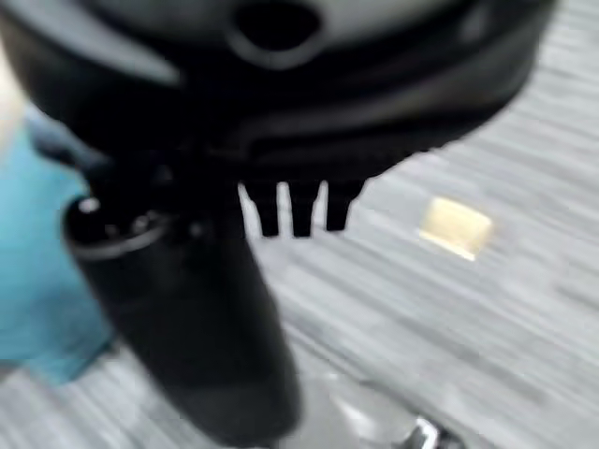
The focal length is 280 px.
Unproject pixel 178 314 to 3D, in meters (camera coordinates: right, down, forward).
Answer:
(-0.037, 0.025, 0.088)

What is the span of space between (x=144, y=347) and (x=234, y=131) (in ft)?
0.25

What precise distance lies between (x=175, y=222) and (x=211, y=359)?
4.9 centimetres

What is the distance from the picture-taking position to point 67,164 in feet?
0.22

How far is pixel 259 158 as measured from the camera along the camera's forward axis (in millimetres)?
63

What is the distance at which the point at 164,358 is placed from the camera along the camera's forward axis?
9.4 cm

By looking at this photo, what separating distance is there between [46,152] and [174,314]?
5.3 cm

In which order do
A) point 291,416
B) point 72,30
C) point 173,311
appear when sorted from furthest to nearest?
point 291,416 > point 173,311 > point 72,30

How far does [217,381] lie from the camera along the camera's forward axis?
9.5cm

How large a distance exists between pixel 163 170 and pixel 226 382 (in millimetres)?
71

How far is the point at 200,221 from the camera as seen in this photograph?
7.9cm

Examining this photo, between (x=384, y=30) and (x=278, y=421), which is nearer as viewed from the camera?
(x=384, y=30)

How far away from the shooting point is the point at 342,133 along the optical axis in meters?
0.06

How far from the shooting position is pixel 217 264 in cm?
8.7

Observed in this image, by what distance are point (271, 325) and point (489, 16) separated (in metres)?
0.11

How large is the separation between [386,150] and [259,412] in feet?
0.33

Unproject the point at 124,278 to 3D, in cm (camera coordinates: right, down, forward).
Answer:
(-4.7, 1.2, 7.6)

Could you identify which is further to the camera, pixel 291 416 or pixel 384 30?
pixel 291 416

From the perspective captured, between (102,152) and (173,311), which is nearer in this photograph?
(102,152)

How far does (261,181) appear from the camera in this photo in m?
0.07

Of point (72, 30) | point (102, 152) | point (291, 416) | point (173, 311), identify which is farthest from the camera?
point (291, 416)

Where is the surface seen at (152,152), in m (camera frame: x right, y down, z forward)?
(-0.031, -0.018, 0.061)

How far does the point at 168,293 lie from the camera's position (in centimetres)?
8.3
